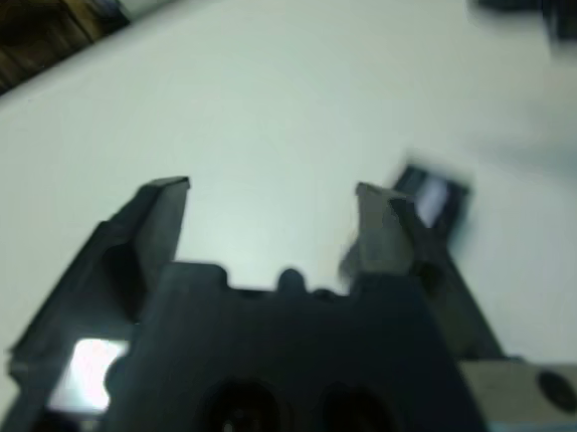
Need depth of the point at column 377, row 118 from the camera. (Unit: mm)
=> 307
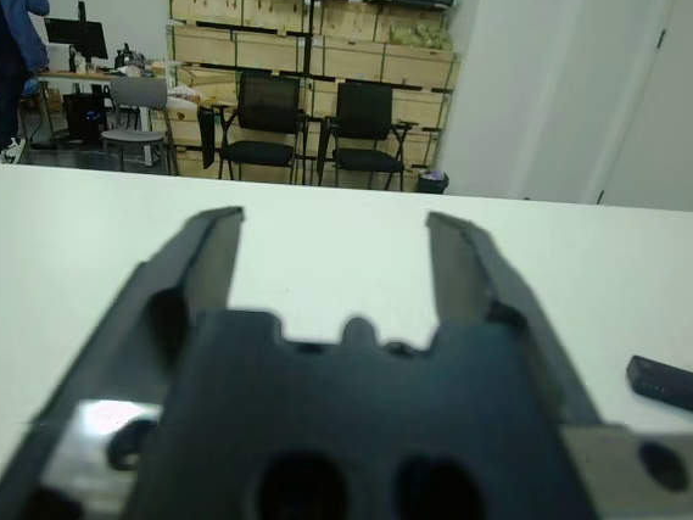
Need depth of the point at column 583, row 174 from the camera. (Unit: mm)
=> 2770
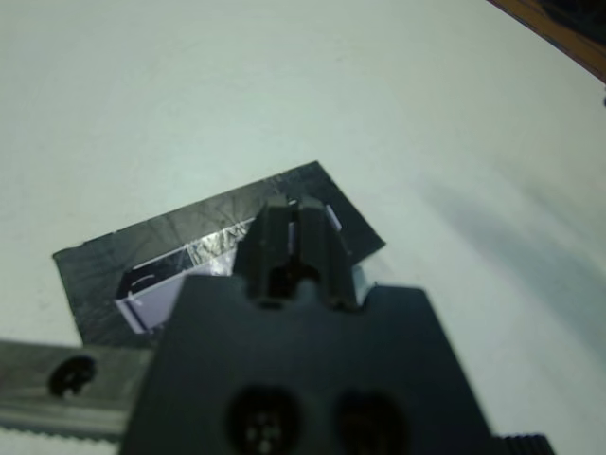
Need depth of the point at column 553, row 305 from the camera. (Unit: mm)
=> 156
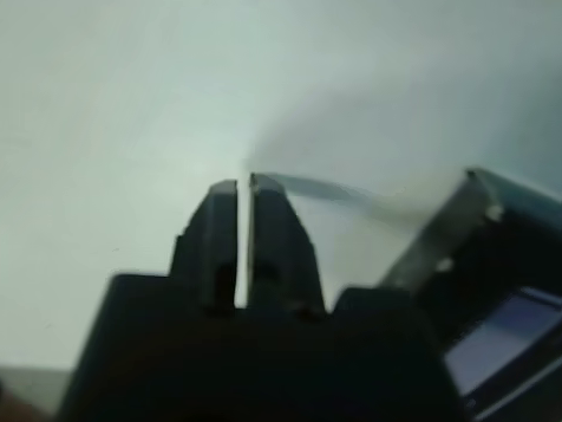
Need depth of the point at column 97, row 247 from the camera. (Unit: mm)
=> 174
